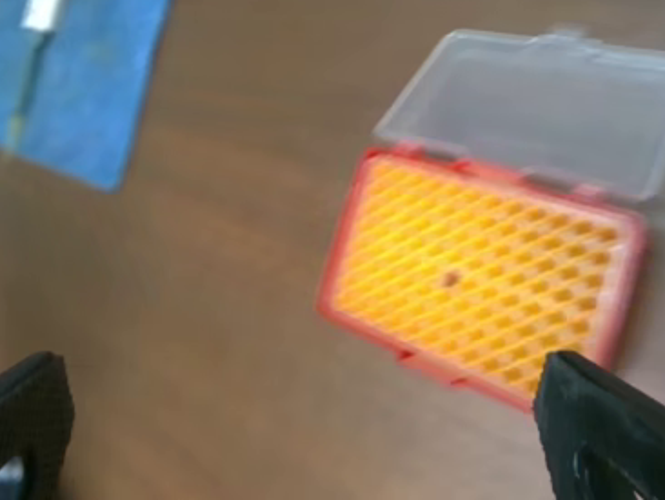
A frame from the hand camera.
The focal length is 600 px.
Ignore everything else; how wide is the orange tip box?

123 mm.

How far is the orange tip box from me, looking through this camera?

252 mm.

